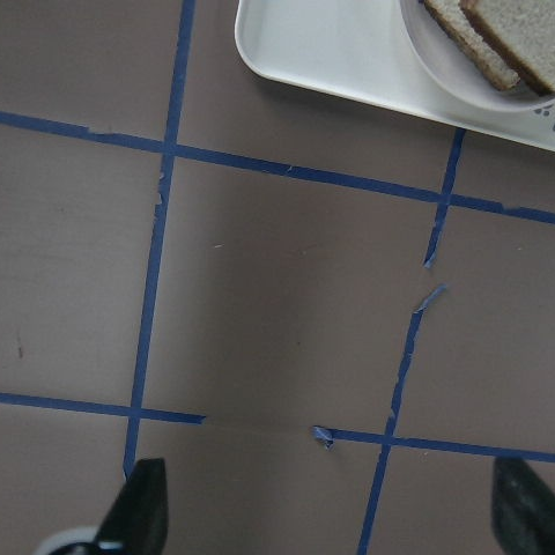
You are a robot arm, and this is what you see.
In the gripper's frame, the bread seen at (538, 35)'s up/down displacement from the approach line is 22 centimetres up.
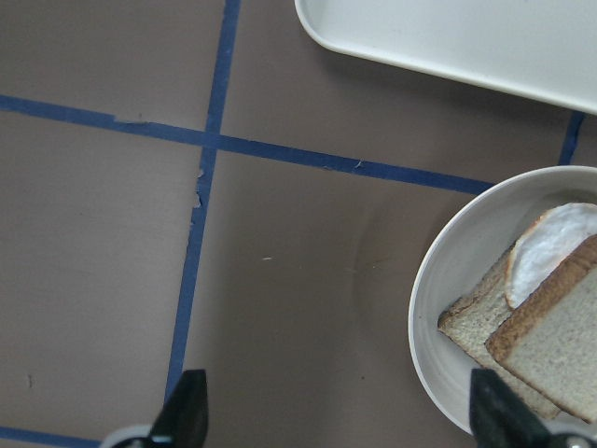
In the gripper's frame, the fried egg's up/down displacement from the approach line is 4 centimetres up.
